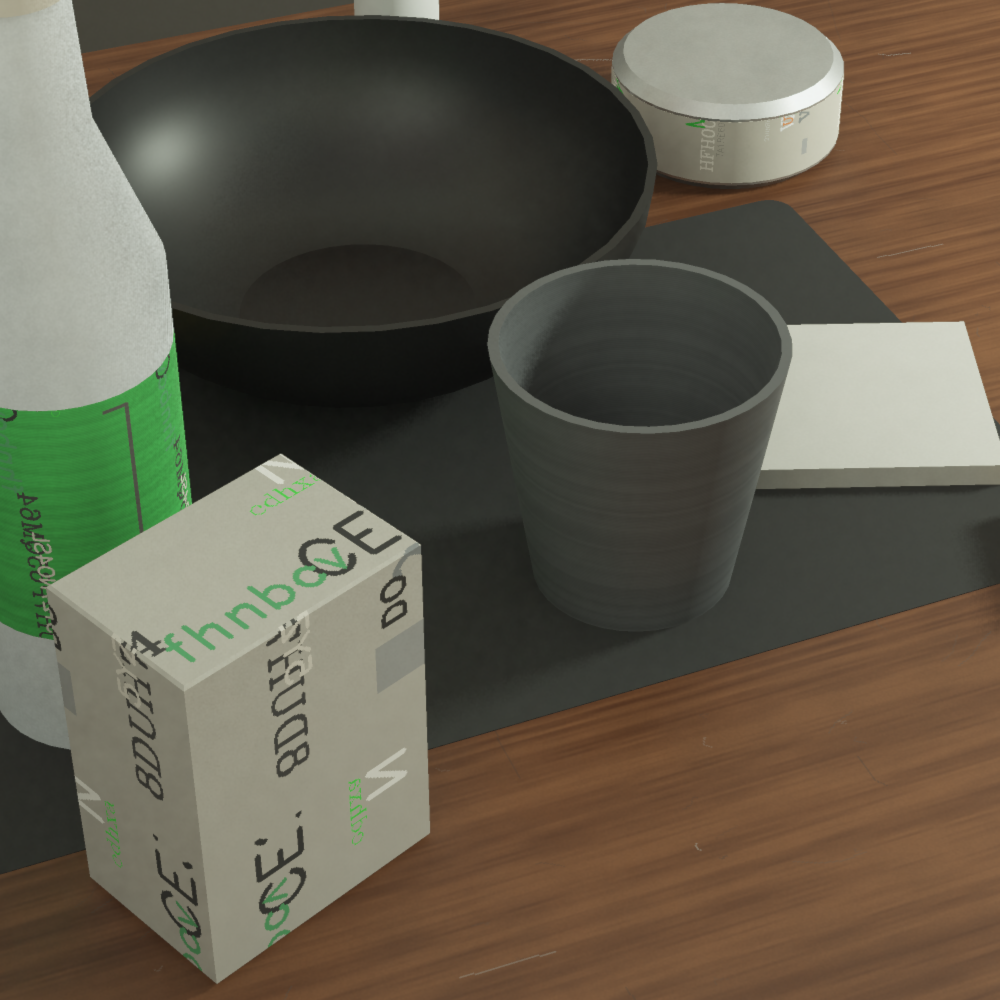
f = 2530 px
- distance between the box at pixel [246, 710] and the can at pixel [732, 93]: 40.0 cm
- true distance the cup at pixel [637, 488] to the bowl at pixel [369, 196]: 25.1 cm
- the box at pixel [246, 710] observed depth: 58.4 cm
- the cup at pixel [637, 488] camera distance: 68.4 cm
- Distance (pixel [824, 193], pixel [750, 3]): 14.9 cm
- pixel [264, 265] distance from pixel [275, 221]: 2.3 cm
